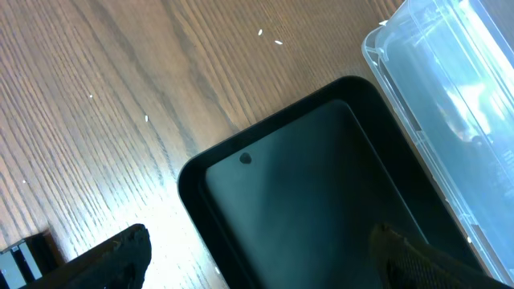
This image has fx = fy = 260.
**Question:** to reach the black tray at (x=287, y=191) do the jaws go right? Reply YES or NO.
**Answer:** YES.

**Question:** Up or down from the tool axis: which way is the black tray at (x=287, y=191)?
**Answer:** Down.

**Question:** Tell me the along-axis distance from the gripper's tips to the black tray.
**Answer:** 13.6 cm.

